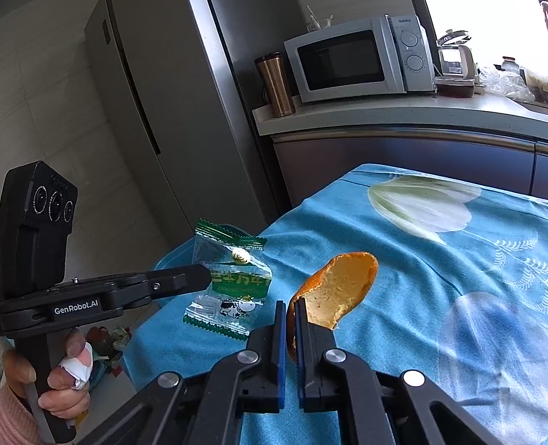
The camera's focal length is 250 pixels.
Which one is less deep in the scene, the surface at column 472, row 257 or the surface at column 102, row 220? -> surface at column 472, row 257
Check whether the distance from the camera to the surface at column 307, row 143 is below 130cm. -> yes
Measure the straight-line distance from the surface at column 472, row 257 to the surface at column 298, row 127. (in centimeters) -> 57.0
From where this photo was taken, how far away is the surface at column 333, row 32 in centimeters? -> 59.1
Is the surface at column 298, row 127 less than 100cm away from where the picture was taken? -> yes
